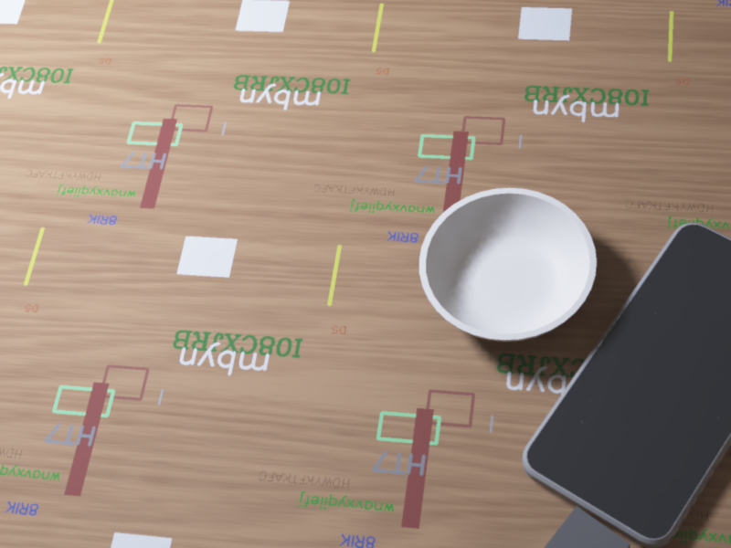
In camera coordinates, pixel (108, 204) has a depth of 688 millimetres.
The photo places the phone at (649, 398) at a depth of 589 millimetres.
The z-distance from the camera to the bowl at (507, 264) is 636 millimetres.
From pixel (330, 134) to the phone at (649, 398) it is 219 millimetres.
